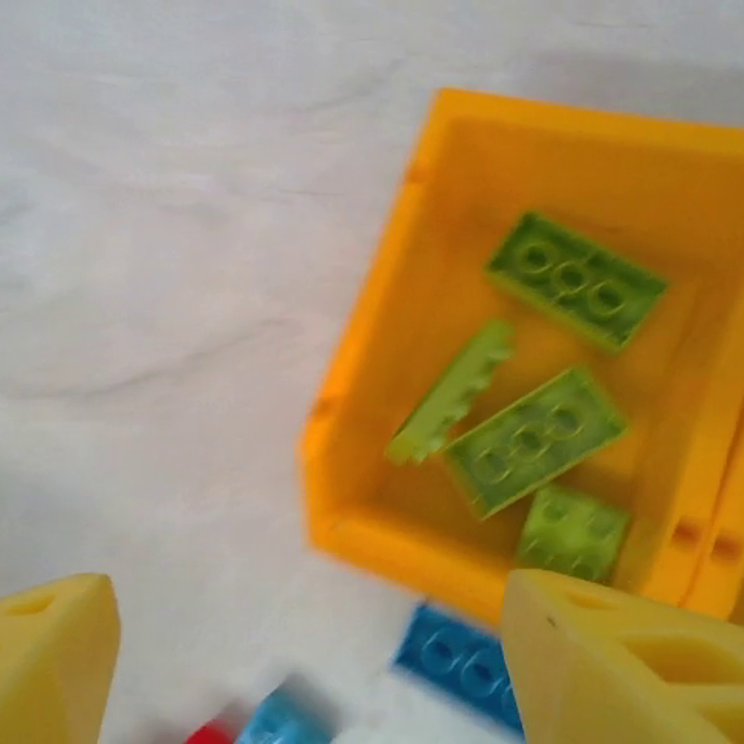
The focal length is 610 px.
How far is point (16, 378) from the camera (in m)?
0.36
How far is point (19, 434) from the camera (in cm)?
35.3
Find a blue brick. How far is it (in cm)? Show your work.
Position in the image: (451, 654)
Endpoints: (455, 696), (488, 635)
Apparent span = sqrt((488 - 455)^2 + (696 - 635)^2) = 69 px
Actual span: about 2.7 cm
Distance = focal length * actual span / apparent span = 610 * 2.7 / 69 = 23.9 cm
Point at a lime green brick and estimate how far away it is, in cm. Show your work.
Position in the image: (448, 402)
Endpoints: (400, 463), (508, 325)
Apparent span = sqrt((508 - 400)^2 + (463 - 325)^2) = 175 px
Actual span: about 7.3 cm
Distance = focal length * actual span / apparent span = 610 * 7.3 / 175 = 25.4 cm
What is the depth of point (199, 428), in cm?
31.4
